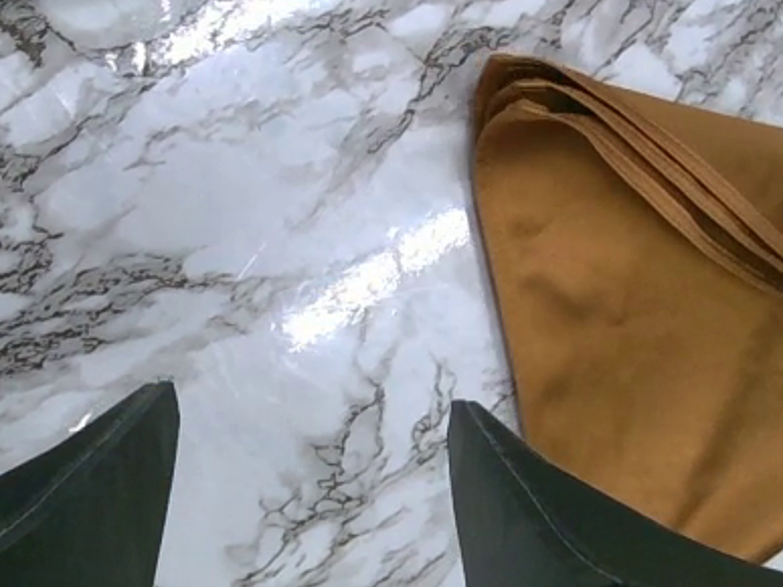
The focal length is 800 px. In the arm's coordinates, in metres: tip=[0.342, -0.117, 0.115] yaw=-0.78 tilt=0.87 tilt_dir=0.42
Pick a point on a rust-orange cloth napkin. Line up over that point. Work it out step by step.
Rust-orange cloth napkin: at (729, 361)
Spot straight below the gripper: (191, 357)
Offset right in the picture ~ 0.225 m
Offset up in the picture ~ -0.015 m
Picture right, in the arm's axes = (cos(yaw), sin(yaw)) = (cos(-0.78), sin(-0.78)) = (0.711, -0.703)
Picture up, in the arm's axes = (-sin(yaw), cos(yaw)) = (0.703, 0.711)
Move = offset right * picture right + offset up * picture up = 0.225 * (0.711, -0.703) + (-0.015) * (0.703, 0.711) = (0.149, -0.169) m
Target = tip + move = (0.342, -0.117) + (0.149, -0.169) = (0.491, -0.286) m
Distance to move = sqrt(0.149**2 + (-0.169)**2) = 0.225 m
Lined up already (within 0.02 m)? 0.225 >= 0.02, so no
